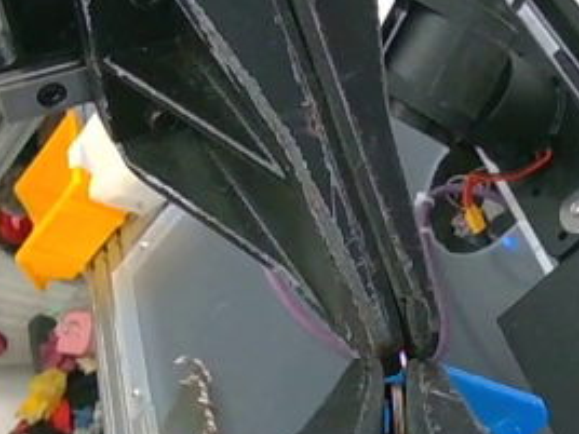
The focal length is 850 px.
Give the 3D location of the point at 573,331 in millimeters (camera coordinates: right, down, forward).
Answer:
(167, 67, 481)

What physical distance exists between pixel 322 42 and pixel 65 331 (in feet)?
8.804

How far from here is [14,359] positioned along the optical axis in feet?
9.317

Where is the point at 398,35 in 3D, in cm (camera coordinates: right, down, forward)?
(6.0, -9.8, 46.4)

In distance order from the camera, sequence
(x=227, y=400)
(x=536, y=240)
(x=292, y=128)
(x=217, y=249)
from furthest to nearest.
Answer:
(x=217, y=249) > (x=227, y=400) > (x=536, y=240) > (x=292, y=128)

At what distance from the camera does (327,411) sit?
11.3 cm

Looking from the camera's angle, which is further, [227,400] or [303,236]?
[227,400]

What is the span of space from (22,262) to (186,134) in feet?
2.900

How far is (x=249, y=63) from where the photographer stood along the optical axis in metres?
0.135

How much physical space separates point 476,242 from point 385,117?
439 millimetres

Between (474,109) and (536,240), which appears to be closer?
(474,109)

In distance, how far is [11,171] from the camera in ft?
4.707

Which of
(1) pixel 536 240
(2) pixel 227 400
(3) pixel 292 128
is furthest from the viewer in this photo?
(2) pixel 227 400

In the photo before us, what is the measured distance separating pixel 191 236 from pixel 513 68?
0.455 m

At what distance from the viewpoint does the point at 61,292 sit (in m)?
2.869

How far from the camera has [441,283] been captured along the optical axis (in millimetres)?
581

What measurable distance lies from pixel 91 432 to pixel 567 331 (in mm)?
2263

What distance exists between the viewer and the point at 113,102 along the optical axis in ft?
0.577

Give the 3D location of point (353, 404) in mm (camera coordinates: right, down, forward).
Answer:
(9, 26, 115)

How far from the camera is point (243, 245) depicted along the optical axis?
6.53 inches

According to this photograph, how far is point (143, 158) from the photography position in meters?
0.181

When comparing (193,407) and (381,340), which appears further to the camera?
(193,407)

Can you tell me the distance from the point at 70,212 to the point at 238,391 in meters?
0.346
